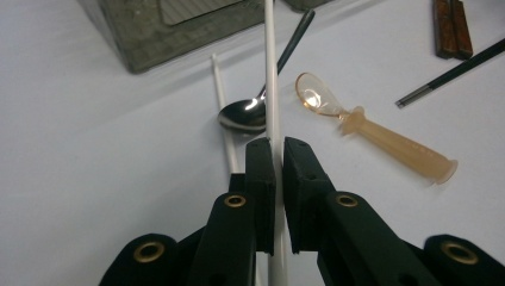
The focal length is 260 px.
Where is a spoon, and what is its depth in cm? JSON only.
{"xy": [425, 161], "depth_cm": 18.2}
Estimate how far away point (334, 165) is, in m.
0.189
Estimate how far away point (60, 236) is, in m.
0.147
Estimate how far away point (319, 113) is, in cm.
20.8
